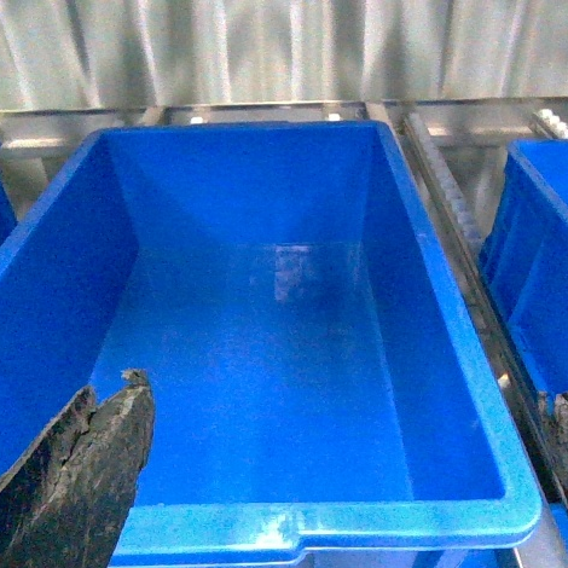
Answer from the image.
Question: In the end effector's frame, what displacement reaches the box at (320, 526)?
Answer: left 0.003 m, down 0.126 m and forward 0.058 m

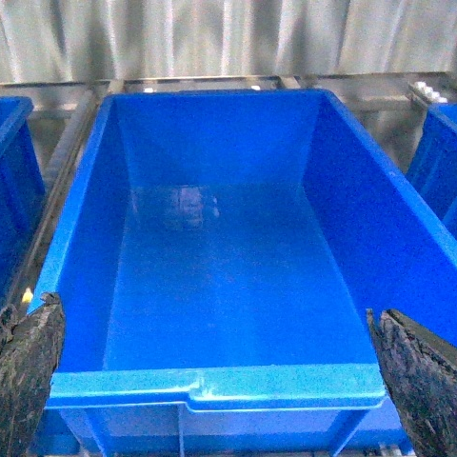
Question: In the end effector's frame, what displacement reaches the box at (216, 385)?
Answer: right 0.009 m, down 0.120 m and forward 0.073 m

